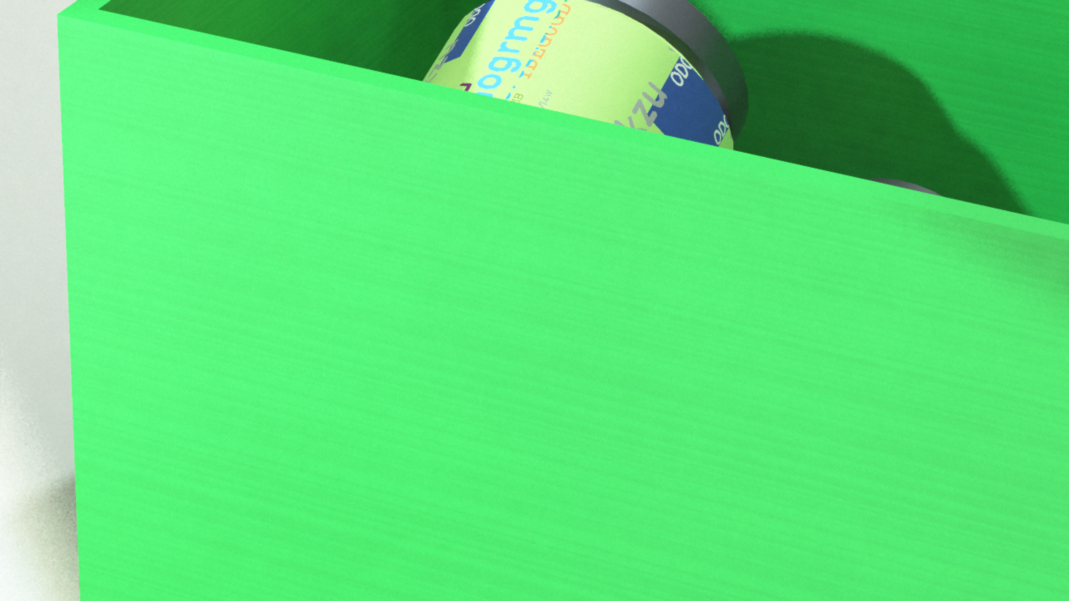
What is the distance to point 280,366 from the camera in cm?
80.9

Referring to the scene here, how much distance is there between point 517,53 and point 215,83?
108 mm

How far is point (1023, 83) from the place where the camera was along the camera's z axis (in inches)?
36.08

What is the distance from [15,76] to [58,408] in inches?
9.41

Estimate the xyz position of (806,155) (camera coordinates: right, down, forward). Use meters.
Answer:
(0.074, -0.039, 0.953)

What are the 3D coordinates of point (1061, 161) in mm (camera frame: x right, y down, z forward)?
(138, -36, 922)

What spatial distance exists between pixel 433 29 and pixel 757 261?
0.25 meters

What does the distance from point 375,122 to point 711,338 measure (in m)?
0.09

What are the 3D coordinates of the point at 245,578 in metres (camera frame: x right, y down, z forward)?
(-0.069, 0.067, 0.842)

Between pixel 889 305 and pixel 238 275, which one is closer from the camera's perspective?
pixel 889 305

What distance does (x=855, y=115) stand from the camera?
941mm

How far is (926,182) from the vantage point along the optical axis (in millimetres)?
941

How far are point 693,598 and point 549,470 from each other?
0.04m

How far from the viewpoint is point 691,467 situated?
773 mm

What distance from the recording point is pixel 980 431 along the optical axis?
2.422ft

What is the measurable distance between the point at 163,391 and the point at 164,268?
1.30 inches

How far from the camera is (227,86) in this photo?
781mm

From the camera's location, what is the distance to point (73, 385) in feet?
2.75

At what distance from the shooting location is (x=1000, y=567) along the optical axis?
751mm

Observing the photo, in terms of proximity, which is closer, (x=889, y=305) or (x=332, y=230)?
(x=889, y=305)
